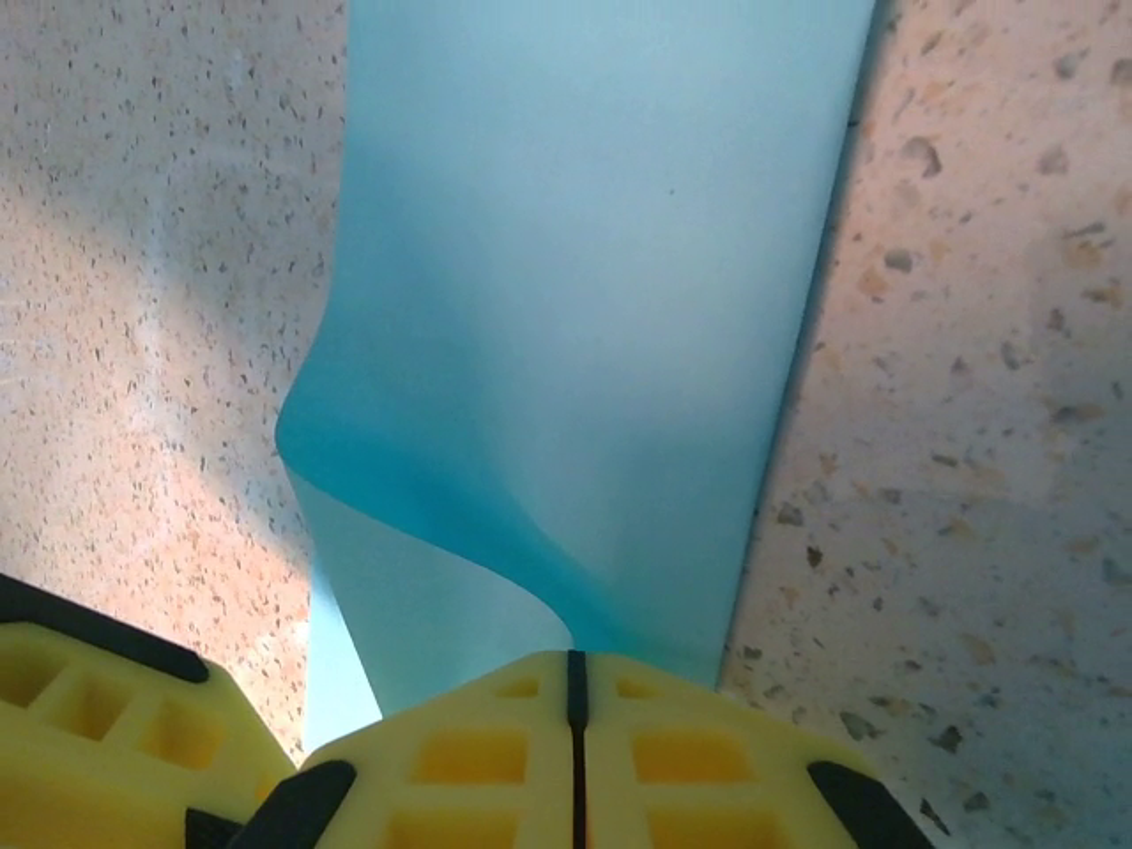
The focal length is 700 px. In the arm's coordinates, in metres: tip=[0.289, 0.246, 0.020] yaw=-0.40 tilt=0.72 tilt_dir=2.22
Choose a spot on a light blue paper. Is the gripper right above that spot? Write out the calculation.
Light blue paper: at (536, 397)
Spot straight below the gripper: (626, 657)
Gap right in the image ≈ -0.016 m
Gap up in the image ≈ 0.038 m
Image right, in the arm's axes = (cos(yaw), sin(yaw)) = (cos(-0.40), sin(-0.40)) = (0.921, -0.389)
Image up, in the arm's axes = (-sin(yaw), cos(yaw)) = (0.389, 0.921)
Move = gap right · image right + gap up · image up = -0.016 · (0.921, -0.389) + 0.038 · (0.389, 0.921) = (0.000, 0.041) m
Goal = tip + move = (0.289, 0.246) + (0.000, 0.041) = (0.289, 0.287) m
Length of the move = √(0.000² + 0.041²) = 0.041 m
Lined up (within 0.02 m)? 0.041 ≥ 0.02, so no
